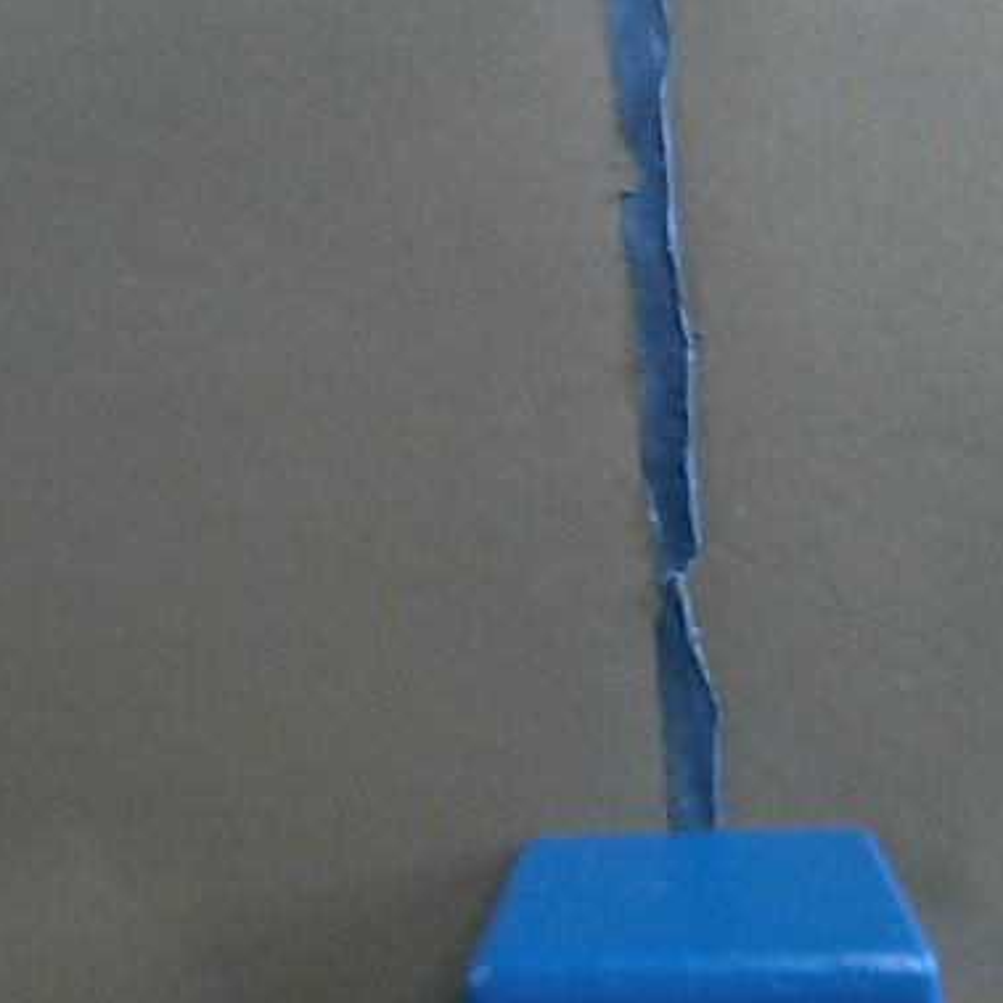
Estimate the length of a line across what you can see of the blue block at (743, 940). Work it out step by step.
Actual size ≈ 4.9 cm
Opposite edges: (482, 940), (924, 940)
Size in the image = 924 − 482 = 442 px
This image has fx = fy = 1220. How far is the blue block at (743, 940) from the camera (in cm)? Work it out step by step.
Distance from the camera = focal length × actual size / size in the image = 1220 × 4.9 / 442 = 13.5 cm
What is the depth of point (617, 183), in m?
0.184
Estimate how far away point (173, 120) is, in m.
0.189
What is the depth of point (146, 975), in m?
0.183
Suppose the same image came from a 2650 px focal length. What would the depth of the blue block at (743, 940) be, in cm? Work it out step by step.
Distance from the camera = focal length × actual size / size in the image = 2650 × 4.9 / 442 = 29.4 cm
